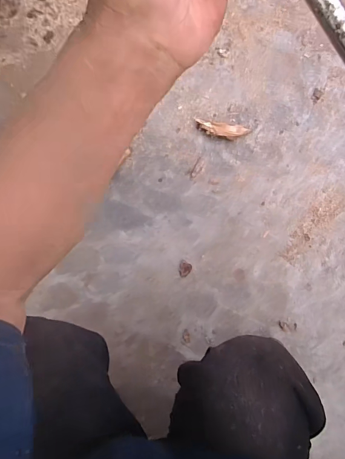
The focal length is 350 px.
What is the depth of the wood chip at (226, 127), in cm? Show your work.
Edge pixels: (195, 123), (250, 131)
Physical span ≈ 12.6 cm
Span in pixels = √((250 - 195)² + (131 - 123)²) = 56 px
Depth = focal length · physical span / span in pixels = 350 · 12.6 / 56 = 78.8 cm
